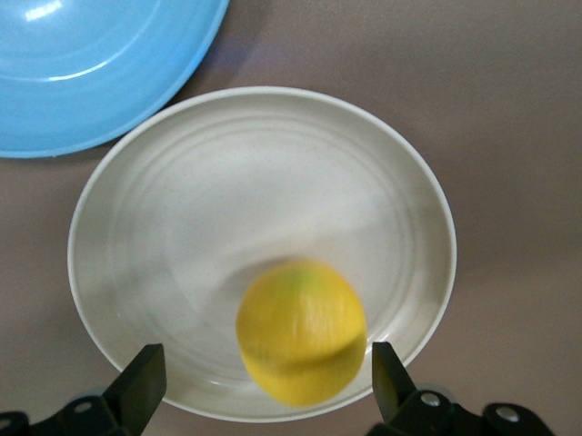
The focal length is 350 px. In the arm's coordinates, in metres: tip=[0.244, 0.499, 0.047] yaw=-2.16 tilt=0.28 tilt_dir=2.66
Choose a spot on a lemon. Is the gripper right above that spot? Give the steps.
Lemon: at (300, 317)
Going straight down, the gripper lands at: (270, 326)
Offset right in the picture ≈ 0.015 m
Offset up in the picture ≈ 0.004 m
Picture right, in the arm's axes = (cos(yaw), sin(yaw)) = (cos(-2.16), sin(-2.16)) = (-0.556, -0.831)
Picture up, in the arm's axes = (-sin(yaw), cos(yaw)) = (0.831, -0.556)
Move = offset right · picture right + offset up · picture up = 0.015 · (-0.556, -0.831) + 0.004 · (0.831, -0.556) = (-0.005, -0.015) m
Goal = tip + move = (0.244, 0.499) + (-0.005, -0.015) = (0.239, 0.484) m
Length of the move = √((-0.005)² + (-0.015)²) = 0.016 m
Lined up (within 0.02 m)? 0.016 < 0.02, so yes
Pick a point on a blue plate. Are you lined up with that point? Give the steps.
Blue plate: at (89, 67)
Going straight down, the gripper lands at: (270, 326)
Offset right in the picture ≈ -0.079 m
Offset up in the picture ≈ 0.122 m
Picture right, in the arm's axes = (cos(yaw), sin(yaw)) = (cos(-2.16), sin(-2.16)) = (-0.556, -0.831)
Picture up, in the arm's axes = (-sin(yaw), cos(yaw)) = (0.831, -0.556)
Move = offset right · picture right + offset up · picture up = -0.079 · (-0.556, -0.831) + 0.122 · (0.831, -0.556) = (0.145, -0.002) m
Goal = tip + move = (0.244, 0.499) + (0.145, -0.002) = (0.389, 0.497) m
Length of the move = √(0.145² + (-0.002)²) = 0.145 m
Lined up (within 0.02 m)? 0.145 ≥ 0.02, so no
